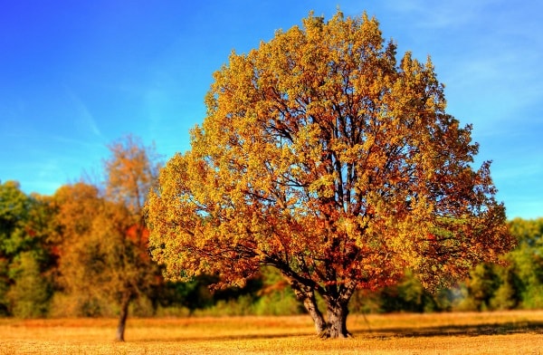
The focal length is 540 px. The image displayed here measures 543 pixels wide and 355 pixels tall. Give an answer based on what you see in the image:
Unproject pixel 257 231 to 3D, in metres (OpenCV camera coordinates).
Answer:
(-0.75, 2.86, 28.78)

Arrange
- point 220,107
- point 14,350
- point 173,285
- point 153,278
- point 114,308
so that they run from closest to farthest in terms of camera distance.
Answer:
point 14,350 < point 220,107 < point 153,278 < point 114,308 < point 173,285

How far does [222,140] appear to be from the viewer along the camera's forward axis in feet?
104

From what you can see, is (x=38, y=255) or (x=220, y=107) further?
(x=38, y=255)

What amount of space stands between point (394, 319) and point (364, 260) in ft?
121

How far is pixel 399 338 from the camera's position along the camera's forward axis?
3369cm

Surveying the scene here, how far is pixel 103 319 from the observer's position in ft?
201

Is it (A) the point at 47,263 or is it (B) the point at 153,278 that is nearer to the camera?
(B) the point at 153,278

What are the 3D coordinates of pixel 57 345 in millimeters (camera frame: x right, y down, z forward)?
(-12977, 10179, 32812)

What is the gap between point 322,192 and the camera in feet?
98.4

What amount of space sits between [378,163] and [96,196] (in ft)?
94.8

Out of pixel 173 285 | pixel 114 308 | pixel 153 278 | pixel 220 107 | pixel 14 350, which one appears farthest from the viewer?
pixel 173 285

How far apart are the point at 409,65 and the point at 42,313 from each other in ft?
191

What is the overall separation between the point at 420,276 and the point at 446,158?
729 centimetres

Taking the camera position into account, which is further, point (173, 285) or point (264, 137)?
point (173, 285)

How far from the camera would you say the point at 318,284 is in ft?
109

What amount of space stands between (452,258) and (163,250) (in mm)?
17098

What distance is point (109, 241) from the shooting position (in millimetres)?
42688

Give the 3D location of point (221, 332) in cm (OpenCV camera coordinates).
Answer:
(-464, 1434, 5000)

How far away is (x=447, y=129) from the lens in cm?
3169

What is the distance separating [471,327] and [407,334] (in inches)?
473

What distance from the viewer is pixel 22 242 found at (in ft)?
262

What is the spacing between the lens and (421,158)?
2922 cm
